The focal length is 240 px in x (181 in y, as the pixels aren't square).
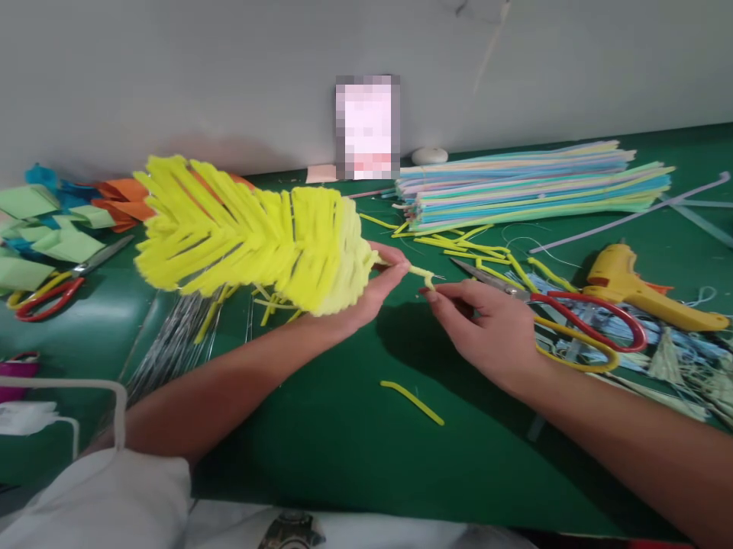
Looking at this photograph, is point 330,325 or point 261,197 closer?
point 261,197

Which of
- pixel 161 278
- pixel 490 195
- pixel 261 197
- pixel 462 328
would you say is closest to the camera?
pixel 161 278

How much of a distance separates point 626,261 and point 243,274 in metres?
0.40

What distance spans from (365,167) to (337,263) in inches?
14.99

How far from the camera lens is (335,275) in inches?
7.47

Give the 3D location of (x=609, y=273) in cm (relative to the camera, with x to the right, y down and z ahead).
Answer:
(26.6, 0.0, 29.5)

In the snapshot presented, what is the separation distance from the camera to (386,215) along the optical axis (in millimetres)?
381

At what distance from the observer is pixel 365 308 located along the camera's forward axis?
211mm

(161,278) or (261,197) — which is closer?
(161,278)

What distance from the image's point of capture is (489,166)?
0.36 metres

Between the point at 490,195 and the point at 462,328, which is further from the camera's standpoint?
the point at 490,195

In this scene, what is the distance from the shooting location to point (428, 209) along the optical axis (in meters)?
0.33

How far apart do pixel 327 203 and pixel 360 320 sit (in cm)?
13.7

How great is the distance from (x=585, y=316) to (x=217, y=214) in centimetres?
37.9

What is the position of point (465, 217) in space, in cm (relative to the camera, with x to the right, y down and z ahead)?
(13.1, -10.2, 34.1)

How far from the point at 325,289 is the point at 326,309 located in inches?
0.80

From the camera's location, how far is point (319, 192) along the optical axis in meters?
0.19

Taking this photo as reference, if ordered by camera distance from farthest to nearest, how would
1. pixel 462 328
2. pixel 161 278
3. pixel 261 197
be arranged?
1. pixel 462 328
2. pixel 261 197
3. pixel 161 278

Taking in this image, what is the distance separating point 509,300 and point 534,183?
0.826 feet

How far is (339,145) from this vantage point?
372mm

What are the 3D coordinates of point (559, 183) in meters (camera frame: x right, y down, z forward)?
(0.247, -0.155, 0.341)

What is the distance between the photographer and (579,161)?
1.189 ft

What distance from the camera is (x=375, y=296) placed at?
0.21 m
